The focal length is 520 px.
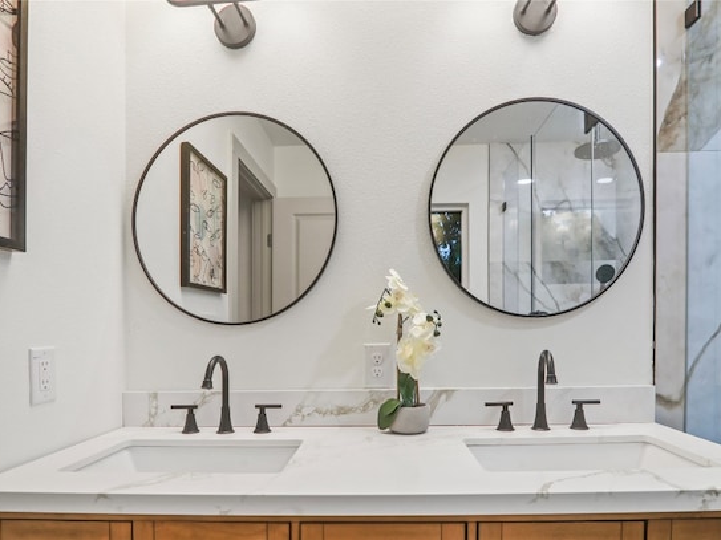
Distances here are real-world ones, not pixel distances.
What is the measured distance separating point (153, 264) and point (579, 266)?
129 cm

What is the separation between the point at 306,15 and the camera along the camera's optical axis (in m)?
1.61

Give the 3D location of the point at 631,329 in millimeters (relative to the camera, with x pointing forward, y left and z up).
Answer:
(1562, -820, -181)

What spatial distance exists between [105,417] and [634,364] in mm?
1552

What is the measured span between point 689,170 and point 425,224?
79 centimetres

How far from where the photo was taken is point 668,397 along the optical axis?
153cm

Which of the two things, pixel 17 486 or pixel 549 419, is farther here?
pixel 549 419

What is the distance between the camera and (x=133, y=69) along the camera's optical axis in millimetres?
1618

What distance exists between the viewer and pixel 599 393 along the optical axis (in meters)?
1.54

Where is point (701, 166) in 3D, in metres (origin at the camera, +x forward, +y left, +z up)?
(1.49, -0.99, 0.30)

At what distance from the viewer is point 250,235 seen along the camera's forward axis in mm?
1565

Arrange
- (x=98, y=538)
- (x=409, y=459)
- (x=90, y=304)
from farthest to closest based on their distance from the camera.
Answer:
(x=90, y=304) → (x=409, y=459) → (x=98, y=538)

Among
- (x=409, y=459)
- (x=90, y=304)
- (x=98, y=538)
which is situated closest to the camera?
(x=98, y=538)

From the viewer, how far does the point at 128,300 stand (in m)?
1.59

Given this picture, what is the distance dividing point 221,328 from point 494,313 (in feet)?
2.72

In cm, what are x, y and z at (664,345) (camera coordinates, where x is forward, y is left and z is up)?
(154, -91, -23)

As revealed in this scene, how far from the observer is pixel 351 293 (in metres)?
1.57

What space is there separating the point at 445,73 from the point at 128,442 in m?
1.40

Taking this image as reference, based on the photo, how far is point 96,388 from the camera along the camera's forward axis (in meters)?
1.41

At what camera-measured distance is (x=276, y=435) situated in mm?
1435

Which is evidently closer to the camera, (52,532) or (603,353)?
(52,532)

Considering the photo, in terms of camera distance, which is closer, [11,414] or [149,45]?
[11,414]

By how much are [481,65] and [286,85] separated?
603 mm
